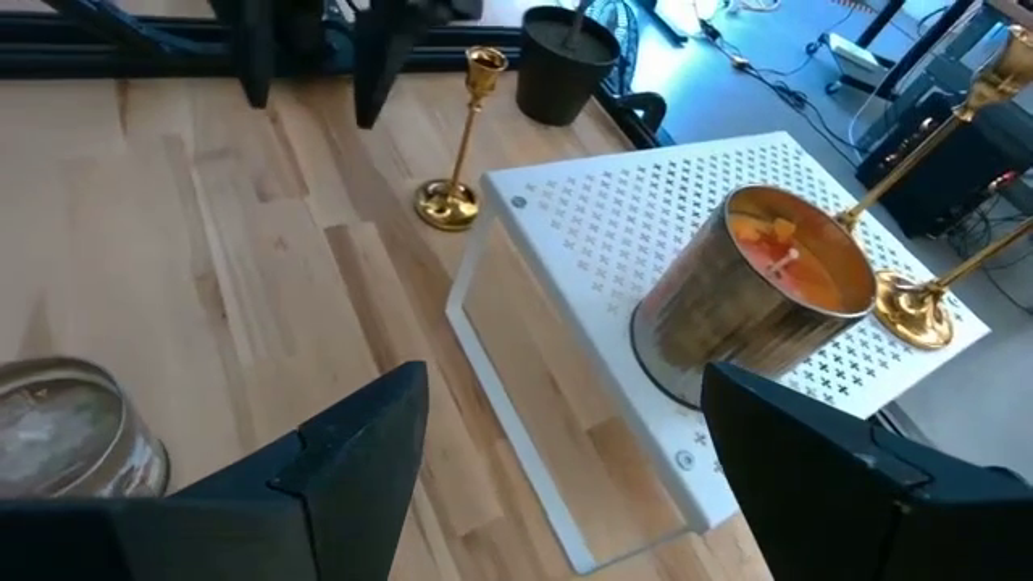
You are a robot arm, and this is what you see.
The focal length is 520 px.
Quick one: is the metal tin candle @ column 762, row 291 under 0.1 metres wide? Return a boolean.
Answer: True
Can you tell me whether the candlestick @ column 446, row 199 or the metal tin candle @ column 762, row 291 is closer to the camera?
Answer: The metal tin candle
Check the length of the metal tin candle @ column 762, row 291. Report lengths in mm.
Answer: About 115 millimetres
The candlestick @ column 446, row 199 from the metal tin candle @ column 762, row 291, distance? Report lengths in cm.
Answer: About 35.5 centimetres
